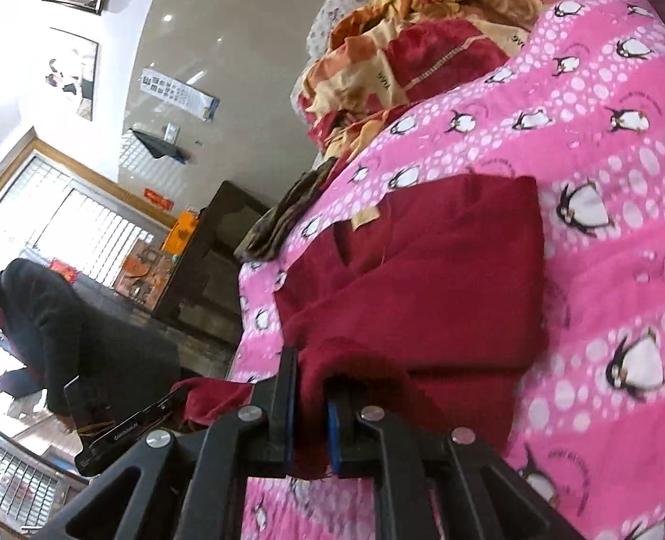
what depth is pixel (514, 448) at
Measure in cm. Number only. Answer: 15.7
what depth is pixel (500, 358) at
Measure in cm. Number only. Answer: 18.2
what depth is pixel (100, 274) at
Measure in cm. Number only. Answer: 189.2
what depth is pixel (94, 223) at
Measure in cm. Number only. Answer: 195.3
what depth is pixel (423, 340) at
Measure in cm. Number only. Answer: 24.9
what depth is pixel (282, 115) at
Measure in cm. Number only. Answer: 138.4
